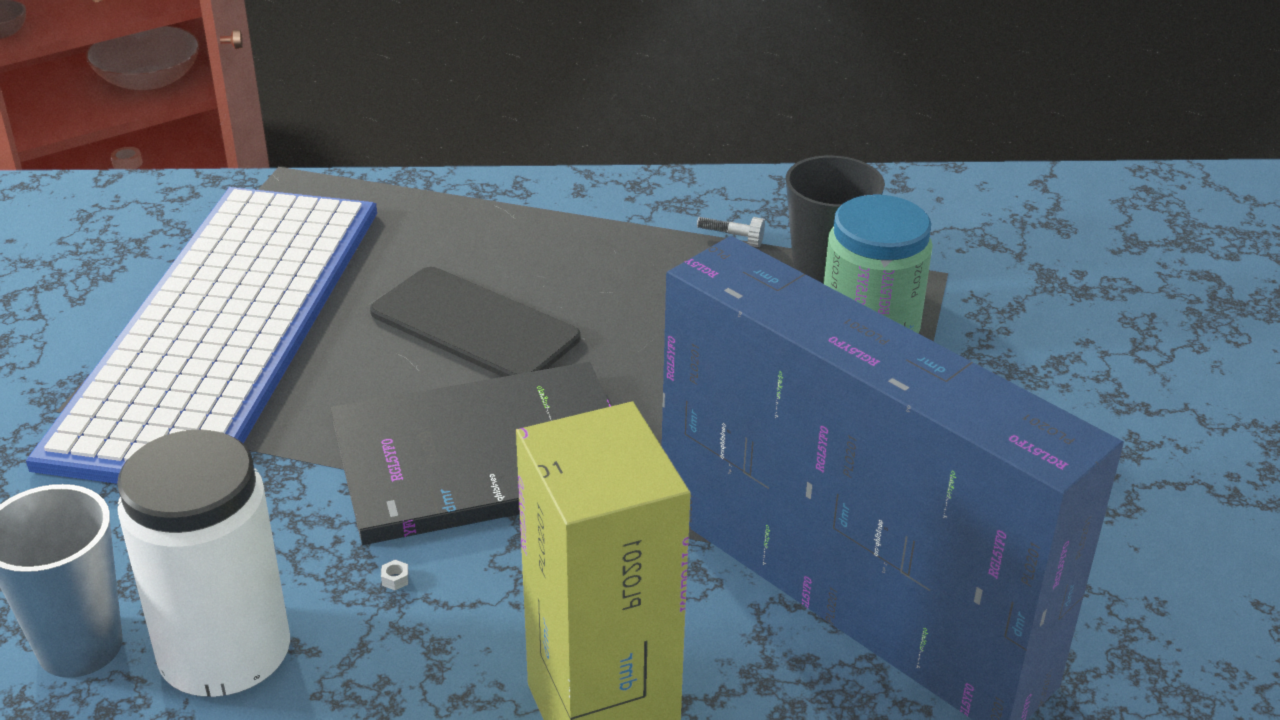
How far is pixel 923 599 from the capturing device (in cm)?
88.1

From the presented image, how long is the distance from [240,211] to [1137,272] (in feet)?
2.408

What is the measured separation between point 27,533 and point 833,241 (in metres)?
0.582

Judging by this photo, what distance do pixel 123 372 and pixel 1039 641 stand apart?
0.660 meters

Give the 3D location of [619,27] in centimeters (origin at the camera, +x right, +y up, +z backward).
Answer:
(-4.1, 66.0, -310.8)

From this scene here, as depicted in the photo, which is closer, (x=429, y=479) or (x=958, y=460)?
(x=958, y=460)

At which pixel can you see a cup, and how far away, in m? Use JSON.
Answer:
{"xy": [65, 591], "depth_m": 0.865}

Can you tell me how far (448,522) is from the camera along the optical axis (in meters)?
1.014

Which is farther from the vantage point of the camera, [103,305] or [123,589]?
[103,305]

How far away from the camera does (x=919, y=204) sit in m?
1.344

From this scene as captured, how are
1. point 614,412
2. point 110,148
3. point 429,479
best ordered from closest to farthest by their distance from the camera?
point 614,412, point 429,479, point 110,148

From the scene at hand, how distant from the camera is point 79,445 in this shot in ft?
3.452

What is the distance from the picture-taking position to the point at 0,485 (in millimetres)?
1045

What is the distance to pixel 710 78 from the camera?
2.939 metres

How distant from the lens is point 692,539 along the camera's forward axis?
101.2 cm

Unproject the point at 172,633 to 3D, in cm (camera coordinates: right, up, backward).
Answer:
(-25.9, -15.2, -86.8)

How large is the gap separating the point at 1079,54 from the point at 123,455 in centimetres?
241.4

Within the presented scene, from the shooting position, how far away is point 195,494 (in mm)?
827
